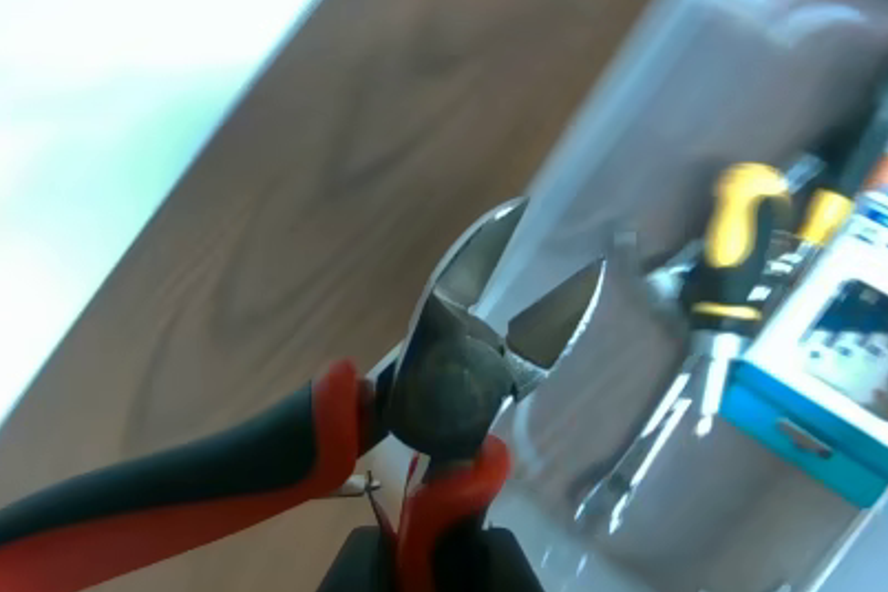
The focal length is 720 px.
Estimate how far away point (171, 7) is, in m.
0.41
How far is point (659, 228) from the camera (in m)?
0.36
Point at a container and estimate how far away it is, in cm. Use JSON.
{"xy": [767, 590], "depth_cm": 31.3}
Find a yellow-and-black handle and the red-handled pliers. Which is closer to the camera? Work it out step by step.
Yellow-and-black handle: pixel (752, 213), depth ≈ 30.5 cm
Red-handled pliers: pixel (153, 506), depth ≈ 8.1 cm
Compare the depths: 8.1 < 30.5
Closer to the camera: red-handled pliers
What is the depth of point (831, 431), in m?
0.29
